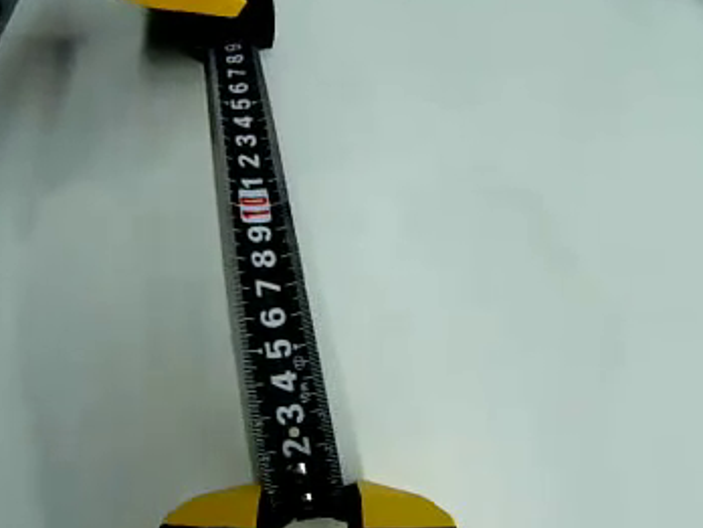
(1) Verify: width of the narrow black numbered blade > 0.4 in?
Solution: Yep
